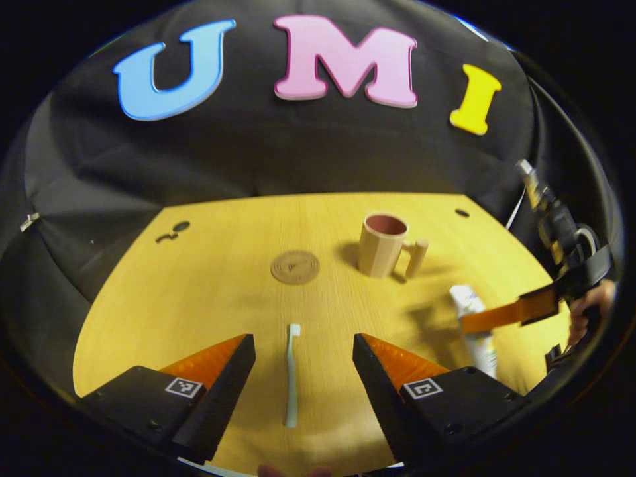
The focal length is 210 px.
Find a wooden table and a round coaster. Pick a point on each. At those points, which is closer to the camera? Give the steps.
Wooden table: at (200, 291), depth ≈ 34.5 cm
Round coaster: at (295, 267), depth ≈ 40.4 cm
Depths: 34.5 < 40.4
Closer to the camera: wooden table
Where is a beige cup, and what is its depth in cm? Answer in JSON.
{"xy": [380, 245], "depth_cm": 31.4}
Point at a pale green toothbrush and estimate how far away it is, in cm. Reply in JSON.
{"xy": [291, 374], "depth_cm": 22.7}
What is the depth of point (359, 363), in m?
0.126
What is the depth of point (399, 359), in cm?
10.1
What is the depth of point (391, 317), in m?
0.299
